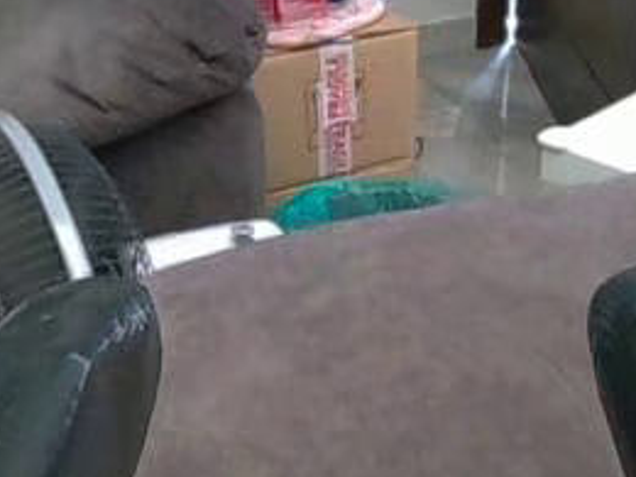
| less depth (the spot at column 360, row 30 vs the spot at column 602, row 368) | spot at column 602, row 368 |
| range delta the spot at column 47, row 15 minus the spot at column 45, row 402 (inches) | 32.5 |
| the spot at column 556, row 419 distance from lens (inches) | 16.7 |
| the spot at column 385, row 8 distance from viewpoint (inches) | 48.0 |
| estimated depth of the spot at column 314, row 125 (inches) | 47.1 |
